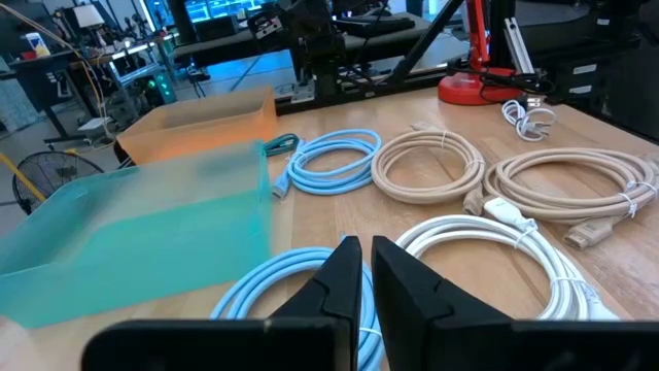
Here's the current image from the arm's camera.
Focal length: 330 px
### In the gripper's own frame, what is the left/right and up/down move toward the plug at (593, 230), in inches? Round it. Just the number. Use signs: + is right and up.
[8, -3]

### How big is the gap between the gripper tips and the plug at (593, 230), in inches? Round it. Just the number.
10

